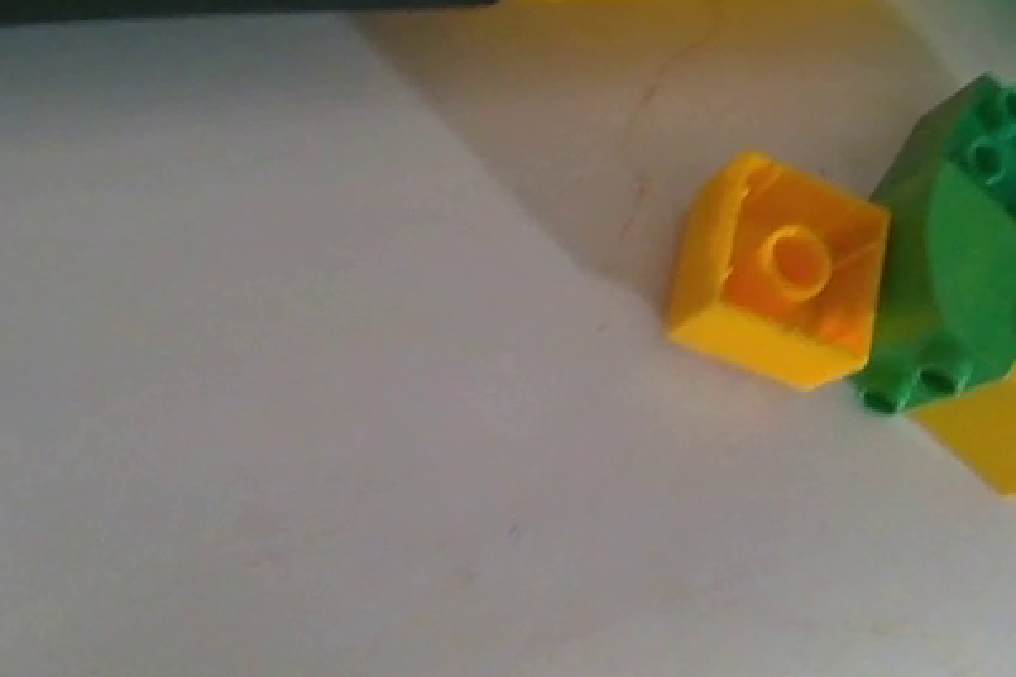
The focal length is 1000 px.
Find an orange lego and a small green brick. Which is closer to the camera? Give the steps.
Orange lego: at (777, 276), depth ≈ 17.5 cm
Small green brick: at (986, 132), depth ≈ 20.0 cm
Compare the depths: 17.5 < 20.0
Closer: orange lego
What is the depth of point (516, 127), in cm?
18.8
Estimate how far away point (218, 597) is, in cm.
15.5
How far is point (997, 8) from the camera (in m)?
0.235
